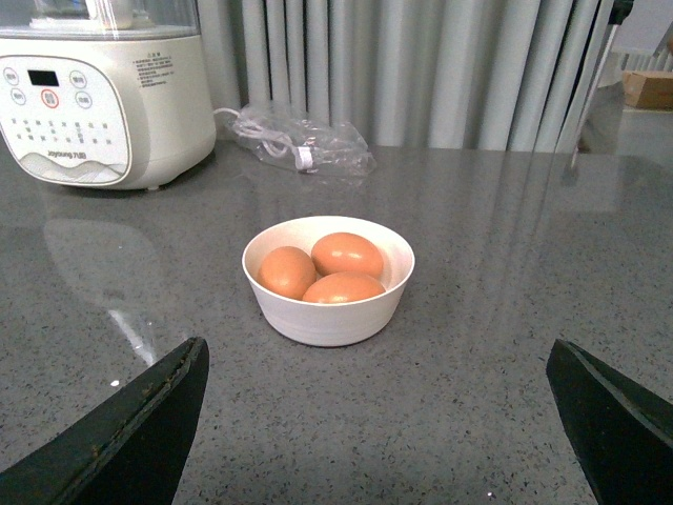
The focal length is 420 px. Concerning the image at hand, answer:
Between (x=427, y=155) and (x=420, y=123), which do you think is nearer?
(x=427, y=155)

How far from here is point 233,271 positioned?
0.360m

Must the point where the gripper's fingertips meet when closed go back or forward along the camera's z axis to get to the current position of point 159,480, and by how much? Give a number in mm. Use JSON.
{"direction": "back", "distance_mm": 21}

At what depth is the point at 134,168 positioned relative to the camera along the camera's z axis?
46.1 cm

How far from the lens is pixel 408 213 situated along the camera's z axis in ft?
1.543

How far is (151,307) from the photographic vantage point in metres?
0.316

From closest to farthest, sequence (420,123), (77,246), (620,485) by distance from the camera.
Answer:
(620,485) → (77,246) → (420,123)

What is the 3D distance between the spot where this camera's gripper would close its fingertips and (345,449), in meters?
0.139

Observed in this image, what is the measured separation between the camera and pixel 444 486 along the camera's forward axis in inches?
7.86

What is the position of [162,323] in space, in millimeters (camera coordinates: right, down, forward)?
(-126, 47, 300)

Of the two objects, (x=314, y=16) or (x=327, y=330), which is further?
(x=314, y=16)

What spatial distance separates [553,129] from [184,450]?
0.735 m

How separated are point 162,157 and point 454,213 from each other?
1.113 feet

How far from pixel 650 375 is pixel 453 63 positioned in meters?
0.523

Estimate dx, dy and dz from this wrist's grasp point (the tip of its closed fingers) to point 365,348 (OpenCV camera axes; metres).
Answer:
(0.011, 0.038, 0.179)

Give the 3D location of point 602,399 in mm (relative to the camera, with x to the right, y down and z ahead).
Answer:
(52, 28, 81)

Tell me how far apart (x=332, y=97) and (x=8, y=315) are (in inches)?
20.68

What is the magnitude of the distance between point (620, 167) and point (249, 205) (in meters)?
0.541

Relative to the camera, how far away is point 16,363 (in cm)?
26.4

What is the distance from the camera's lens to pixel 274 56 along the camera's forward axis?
2.105ft

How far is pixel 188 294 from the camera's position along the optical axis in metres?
0.330

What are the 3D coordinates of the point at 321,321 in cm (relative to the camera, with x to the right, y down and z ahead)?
(-1.0, 3.9, 25.5)

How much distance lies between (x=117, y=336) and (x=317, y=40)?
51.9 centimetres

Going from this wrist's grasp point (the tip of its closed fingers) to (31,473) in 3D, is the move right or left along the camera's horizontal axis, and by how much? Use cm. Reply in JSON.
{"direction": "left", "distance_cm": 5.2}

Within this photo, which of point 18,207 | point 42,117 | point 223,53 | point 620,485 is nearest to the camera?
point 620,485

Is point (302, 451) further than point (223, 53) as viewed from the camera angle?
No

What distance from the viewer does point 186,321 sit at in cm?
30.2
